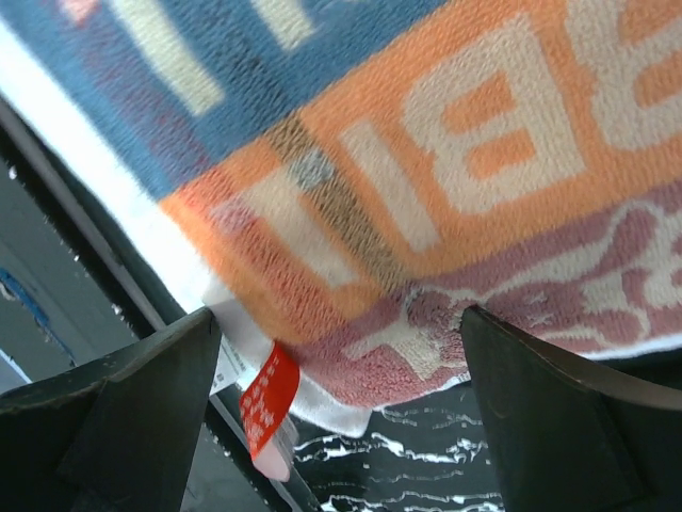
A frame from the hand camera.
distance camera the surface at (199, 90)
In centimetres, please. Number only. 10.2
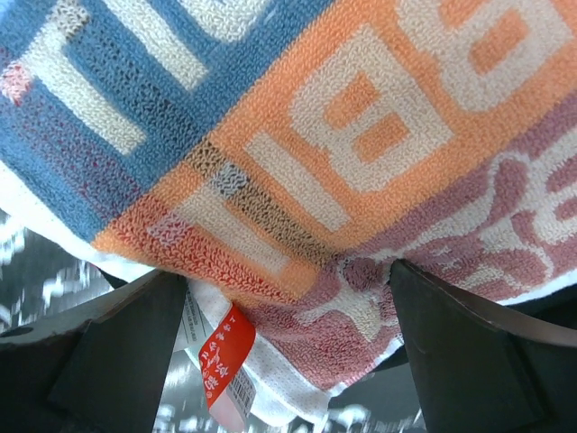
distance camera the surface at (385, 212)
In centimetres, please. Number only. 11.7
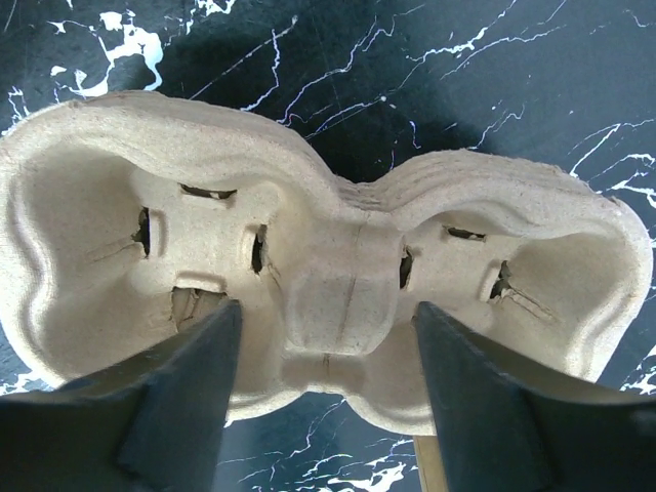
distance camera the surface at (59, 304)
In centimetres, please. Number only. 12.8
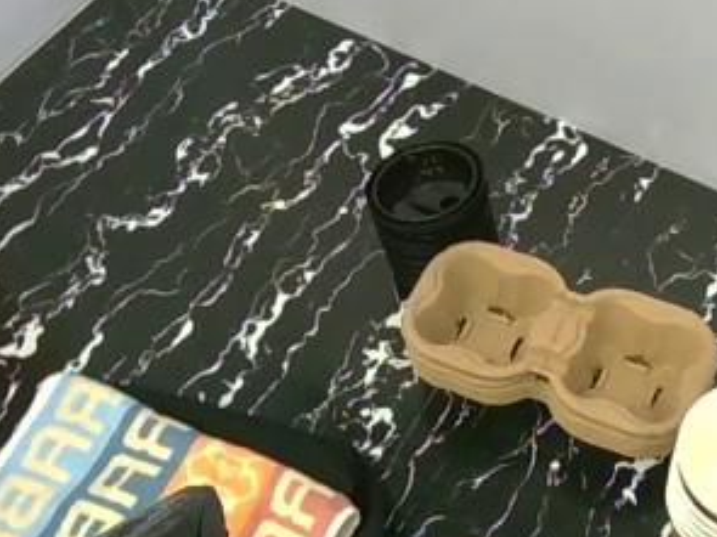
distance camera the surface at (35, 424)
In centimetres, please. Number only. 72.2
